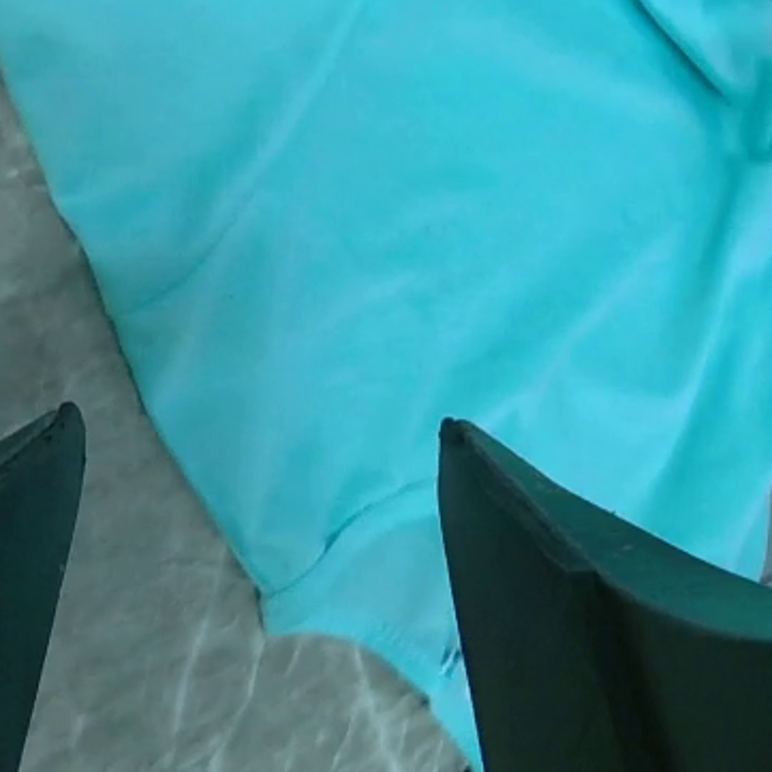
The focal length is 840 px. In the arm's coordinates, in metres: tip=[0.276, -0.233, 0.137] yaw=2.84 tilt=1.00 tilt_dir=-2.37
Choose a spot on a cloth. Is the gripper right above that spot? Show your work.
Cloth: pixel (512, 157)
Spot straight below the gripper: (28, 377)
Offset right in the image ≈ 0.206 m
Offset up in the image ≈ 0.086 m
Image right, in the arm's axes = (cos(yaw), sin(yaw)) = (cos(2.84), sin(2.84)) = (-0.955, 0.297)
Image up, in the arm's axes = (-sin(yaw), cos(yaw)) = (-0.297, -0.955)
Move = offset right * image right + offset up * image up = 0.206 * (-0.955, 0.297) + 0.086 * (-0.297, -0.955) = (-0.222, -0.021) m
Goal = tip + move = (0.276, -0.233) + (-0.222, -0.021) = (0.054, -0.254) m
Length of the move = sqrt((-0.222)^2 + (-0.021)^2) = 0.223 m
Lined up (within 0.02 m)? 0.223 >= 0.02, so no
